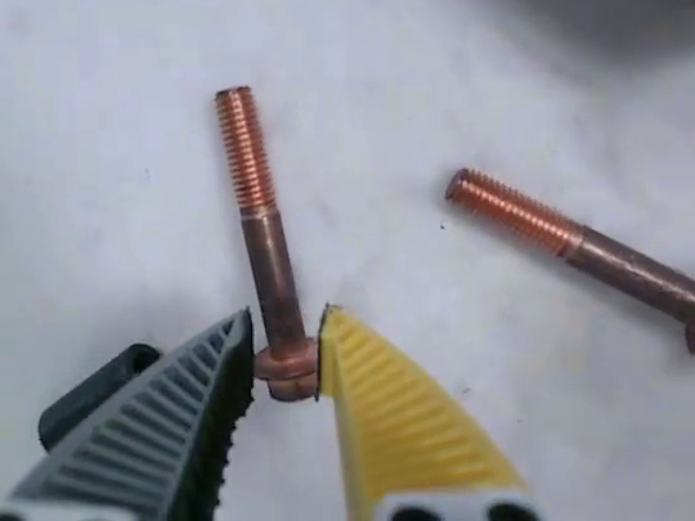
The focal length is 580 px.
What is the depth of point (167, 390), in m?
0.097
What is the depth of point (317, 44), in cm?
12.0
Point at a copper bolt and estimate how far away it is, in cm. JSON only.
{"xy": [287, 363], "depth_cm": 13.1}
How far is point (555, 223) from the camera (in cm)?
12.2
